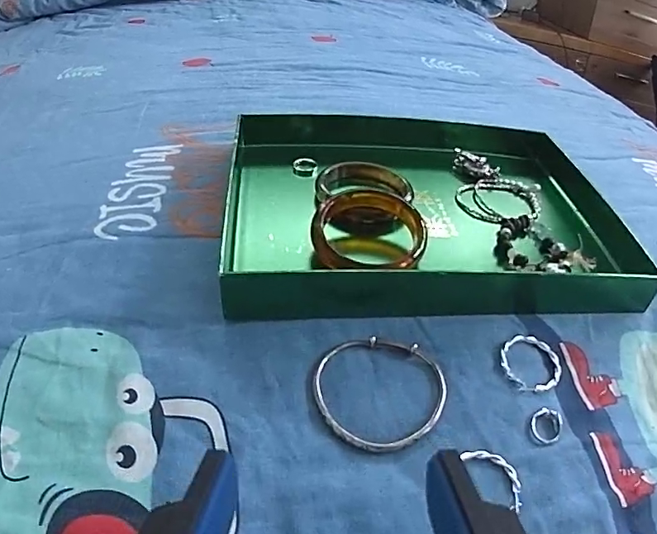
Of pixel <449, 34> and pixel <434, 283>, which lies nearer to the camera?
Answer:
Pixel <434, 283> sits closer.
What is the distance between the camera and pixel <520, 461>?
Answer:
It's about 9.2 inches away.
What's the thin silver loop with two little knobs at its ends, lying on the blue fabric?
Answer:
It's a silver bangle with a gap between its knobbed ends.
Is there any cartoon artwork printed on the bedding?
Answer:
Yes, cartoon characters are printed on it.
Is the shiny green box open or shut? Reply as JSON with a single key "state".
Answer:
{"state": "open"}
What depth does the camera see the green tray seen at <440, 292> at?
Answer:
It's roughly 11.5 inches from the lens.
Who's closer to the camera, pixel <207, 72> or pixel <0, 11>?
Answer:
Pretty sure it's pixel <207, 72>.
